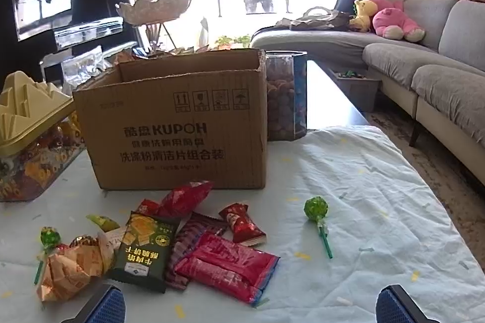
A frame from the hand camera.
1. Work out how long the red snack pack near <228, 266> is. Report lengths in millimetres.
About 73 mm
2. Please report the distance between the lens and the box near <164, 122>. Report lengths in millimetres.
About 332 mm
